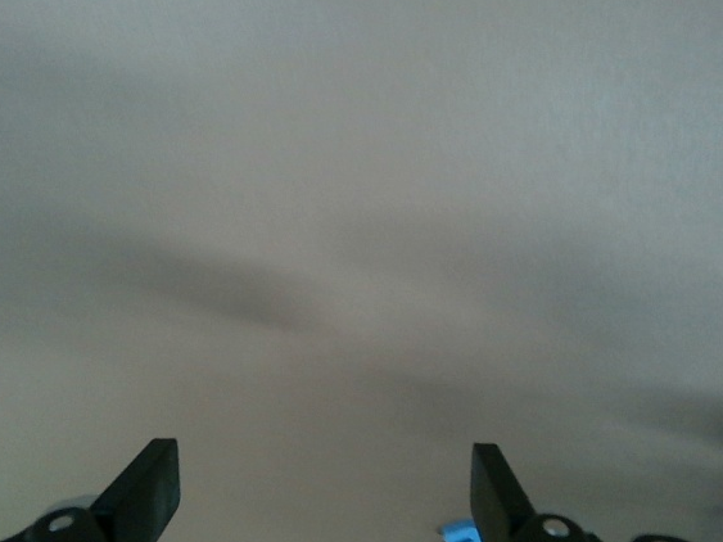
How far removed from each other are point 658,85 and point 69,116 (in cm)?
28.6

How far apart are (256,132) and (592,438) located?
0.882ft

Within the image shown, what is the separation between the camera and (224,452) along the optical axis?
302mm

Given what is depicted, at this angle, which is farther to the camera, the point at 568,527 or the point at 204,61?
the point at 204,61

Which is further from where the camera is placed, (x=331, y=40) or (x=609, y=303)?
(x=609, y=303)

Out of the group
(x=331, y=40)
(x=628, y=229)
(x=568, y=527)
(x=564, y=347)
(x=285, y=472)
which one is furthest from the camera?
(x=285, y=472)

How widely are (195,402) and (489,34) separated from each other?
0.252m

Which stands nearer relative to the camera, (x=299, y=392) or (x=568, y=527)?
(x=568, y=527)

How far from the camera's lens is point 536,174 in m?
0.256

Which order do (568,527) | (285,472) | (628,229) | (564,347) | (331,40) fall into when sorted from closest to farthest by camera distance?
(568,527)
(331,40)
(628,229)
(564,347)
(285,472)

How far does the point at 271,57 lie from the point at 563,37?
5.42 inches

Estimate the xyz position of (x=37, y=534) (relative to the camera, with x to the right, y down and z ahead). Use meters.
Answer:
(-0.068, 0.055, 0.102)

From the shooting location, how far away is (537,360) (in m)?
0.290

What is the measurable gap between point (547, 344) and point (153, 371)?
0.747 feet

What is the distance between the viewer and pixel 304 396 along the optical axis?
291 millimetres

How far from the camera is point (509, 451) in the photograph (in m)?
0.310

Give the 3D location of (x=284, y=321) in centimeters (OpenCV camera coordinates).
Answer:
(-4.3, 2.8, 27.6)

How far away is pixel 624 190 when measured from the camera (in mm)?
260

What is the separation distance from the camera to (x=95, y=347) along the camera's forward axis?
277 millimetres

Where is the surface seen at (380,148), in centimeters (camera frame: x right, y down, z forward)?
(1.0, -6.1, 24.9)

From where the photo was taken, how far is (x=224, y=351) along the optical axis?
0.280m

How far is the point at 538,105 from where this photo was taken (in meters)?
0.245

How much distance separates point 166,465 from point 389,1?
0.692 feet
